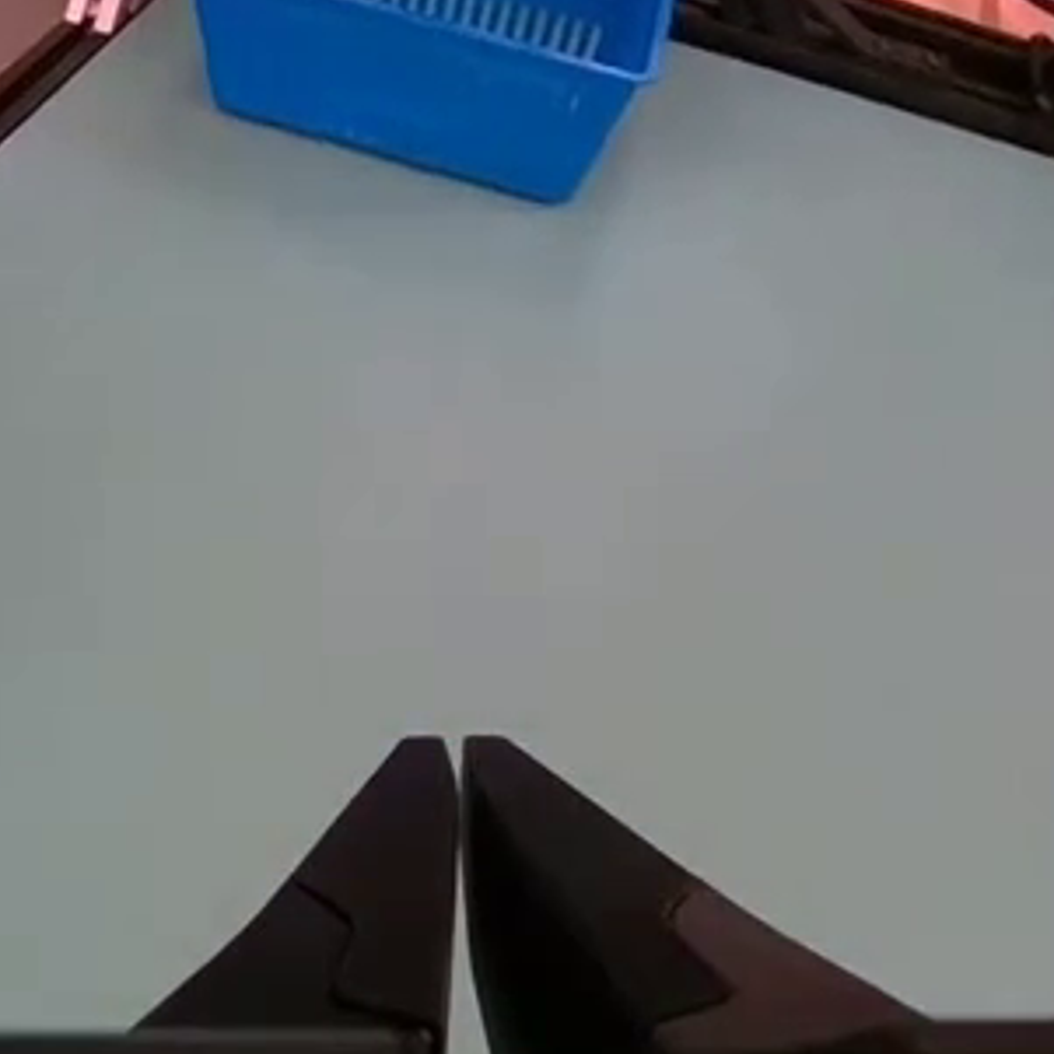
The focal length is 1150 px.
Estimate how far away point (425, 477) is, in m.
0.304
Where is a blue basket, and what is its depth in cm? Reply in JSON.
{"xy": [460, 75], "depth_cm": 34.3}
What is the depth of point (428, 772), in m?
0.098
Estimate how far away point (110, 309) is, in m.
0.322
